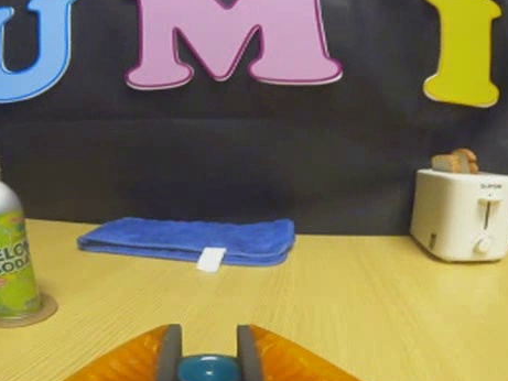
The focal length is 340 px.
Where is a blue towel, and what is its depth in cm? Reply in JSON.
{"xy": [257, 243], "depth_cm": 51.3}
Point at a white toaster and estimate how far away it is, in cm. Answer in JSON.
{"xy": [463, 208], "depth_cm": 35.5}
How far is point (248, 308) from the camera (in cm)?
32.4
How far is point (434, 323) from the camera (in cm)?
24.8
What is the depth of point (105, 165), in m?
0.599
